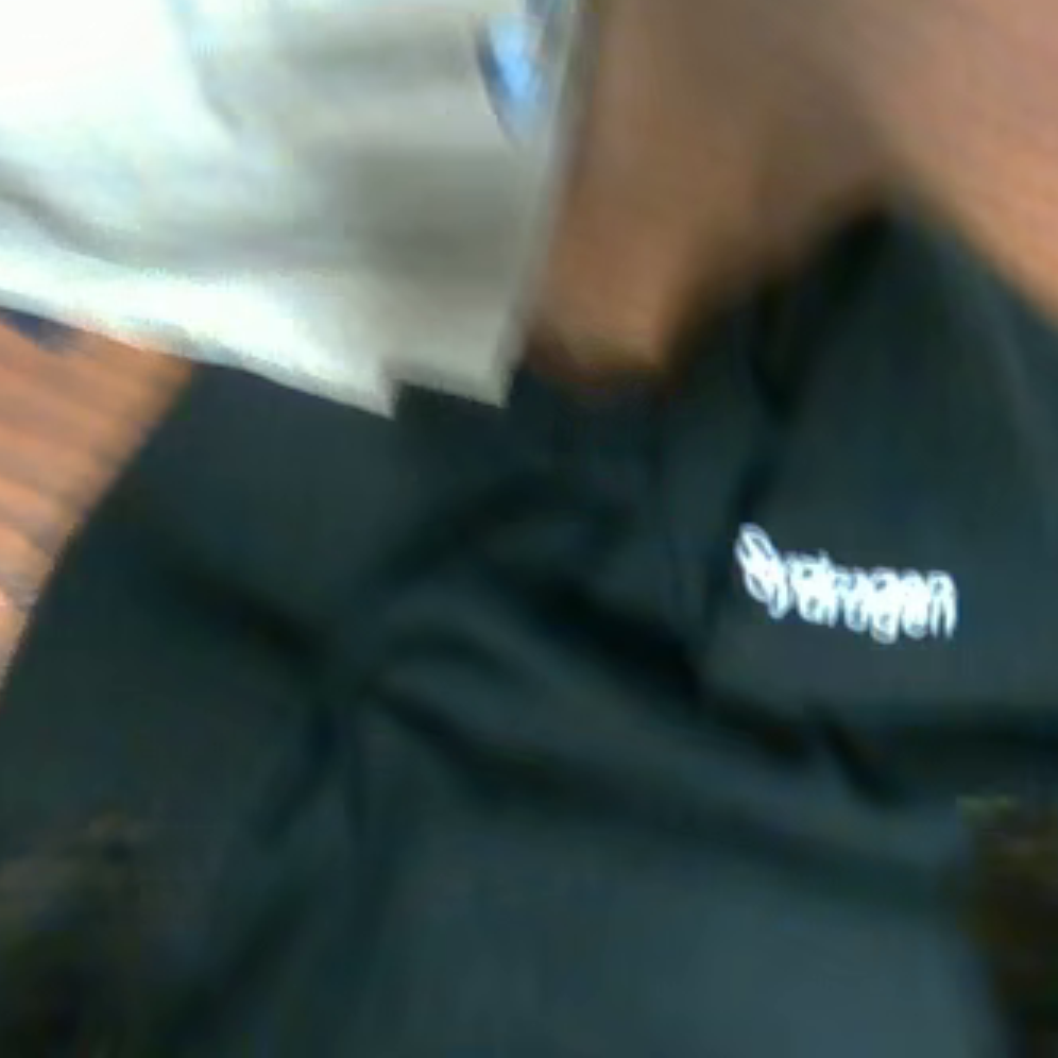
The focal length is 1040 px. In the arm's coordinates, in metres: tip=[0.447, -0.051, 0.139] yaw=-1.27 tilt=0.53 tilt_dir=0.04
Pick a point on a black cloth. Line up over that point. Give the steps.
Black cloth: pixel (543, 689)
Going straight down, the gripper lands at: (452, 665)
Error right in the image ≈ 0.021 m
Error up in the image ≈ -0.006 m
Image right, in the arm's axes = (cos(yaw), sin(yaw)) = (cos(-1.27), sin(-1.27)) = (0.296, -0.955)
Image up, in the arm's axes = (-sin(yaw), cos(yaw)) = (0.955, 0.296)
Move = error right × image right + error up × image up = 0.021 × (0.296, -0.955) + (-0.006) × (0.955, 0.296) = (0.000, -0.022) m
Target = tip + move = (0.447, -0.051) + (0.000, -0.022) = (0.447, -0.073) m
Distance to move = √(0.000² + (-0.022)²) = 0.022 m
Lined up to begin with (within 0.02 m)? 0.022 ≥ 0.02, so no
